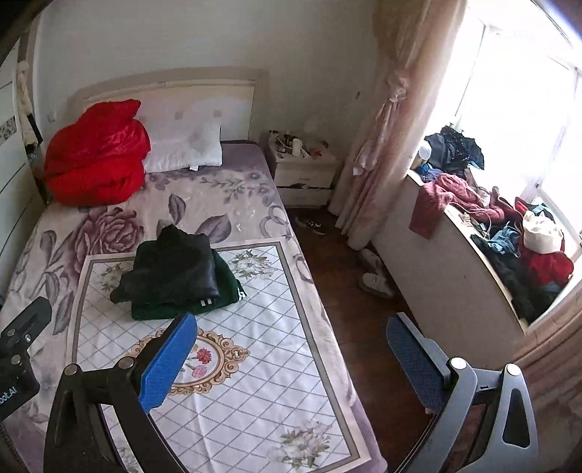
In three-dimensional space, how far apart are pixel (225, 240) and the nightstand near (302, 169)? Use feet. Number only.

3.2

Compute the norm of the vector from pixel (368, 319) to pixel (295, 84). Use feet. Number only.

5.9

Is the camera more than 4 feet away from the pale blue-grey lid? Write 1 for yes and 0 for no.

no pale blue-grey lid in view

